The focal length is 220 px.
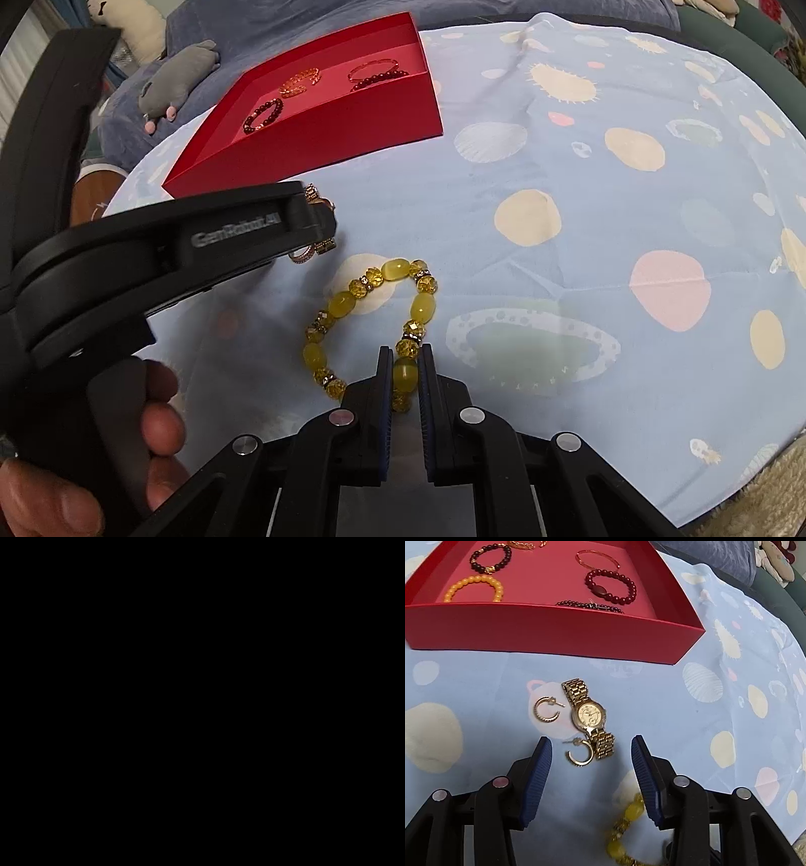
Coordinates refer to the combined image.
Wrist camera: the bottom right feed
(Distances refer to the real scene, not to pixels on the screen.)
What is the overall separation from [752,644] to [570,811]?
347 millimetres

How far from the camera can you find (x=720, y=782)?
15.8 centimetres

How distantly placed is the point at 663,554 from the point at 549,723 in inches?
15.43

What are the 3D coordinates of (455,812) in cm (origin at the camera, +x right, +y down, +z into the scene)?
(-5.7, 4.4, 6.1)

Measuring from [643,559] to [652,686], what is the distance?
0.19 metres

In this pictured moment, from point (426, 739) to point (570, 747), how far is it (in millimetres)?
99

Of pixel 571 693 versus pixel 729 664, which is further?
pixel 729 664

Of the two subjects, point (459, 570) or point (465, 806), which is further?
point (459, 570)

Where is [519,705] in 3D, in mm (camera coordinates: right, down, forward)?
(-57, 2, 136)

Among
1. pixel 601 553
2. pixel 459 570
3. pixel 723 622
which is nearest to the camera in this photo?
pixel 459 570

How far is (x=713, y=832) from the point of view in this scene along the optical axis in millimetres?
137

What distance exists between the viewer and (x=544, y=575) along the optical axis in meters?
0.20

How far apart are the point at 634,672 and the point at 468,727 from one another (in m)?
0.13

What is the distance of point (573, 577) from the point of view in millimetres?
212

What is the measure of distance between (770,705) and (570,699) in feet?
0.86

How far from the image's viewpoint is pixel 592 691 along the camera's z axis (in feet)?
0.52

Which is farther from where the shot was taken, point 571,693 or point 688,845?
point 571,693

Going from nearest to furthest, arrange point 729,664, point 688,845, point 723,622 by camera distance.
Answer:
point 688,845
point 729,664
point 723,622

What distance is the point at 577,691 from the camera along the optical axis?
5.84 inches

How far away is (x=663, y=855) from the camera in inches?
4.72

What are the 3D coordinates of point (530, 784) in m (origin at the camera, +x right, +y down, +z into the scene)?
(-0.030, 0.034, 0.080)

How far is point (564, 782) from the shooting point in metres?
0.12

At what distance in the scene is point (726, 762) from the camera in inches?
6.60
